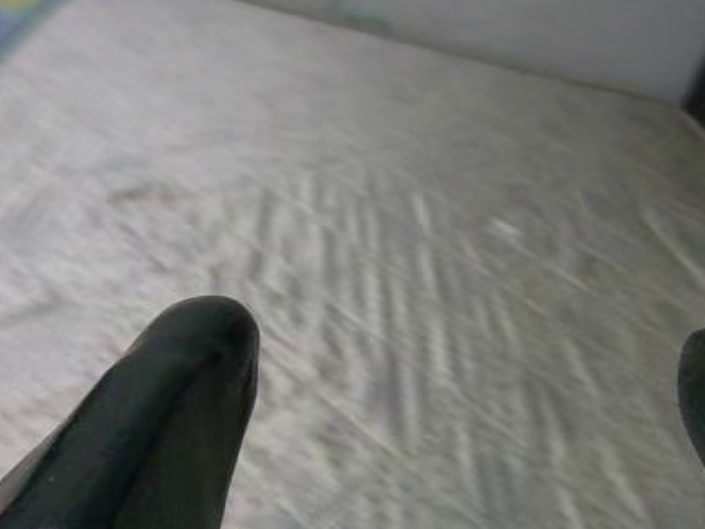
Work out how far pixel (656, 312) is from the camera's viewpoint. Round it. 75 cm.
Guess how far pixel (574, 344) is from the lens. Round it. 67 cm.
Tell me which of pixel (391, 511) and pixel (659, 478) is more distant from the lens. Pixel (659, 478).
